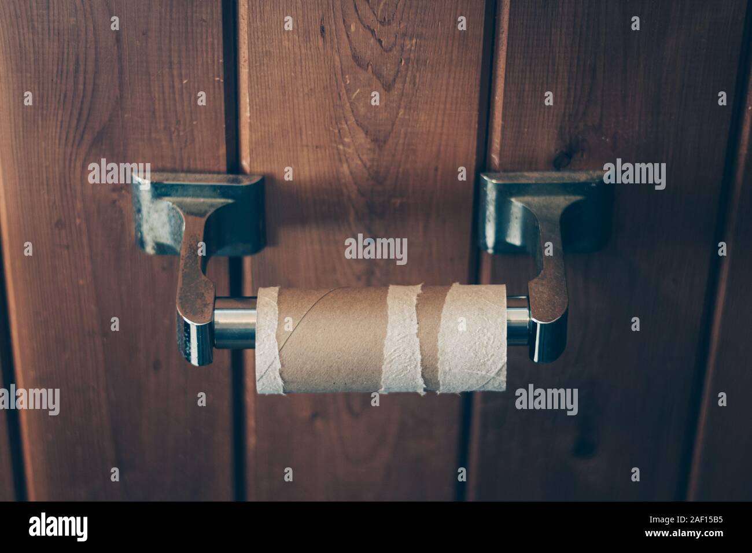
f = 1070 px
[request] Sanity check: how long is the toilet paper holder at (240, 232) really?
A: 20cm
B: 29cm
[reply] A
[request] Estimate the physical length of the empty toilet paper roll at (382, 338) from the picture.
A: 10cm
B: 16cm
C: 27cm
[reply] A
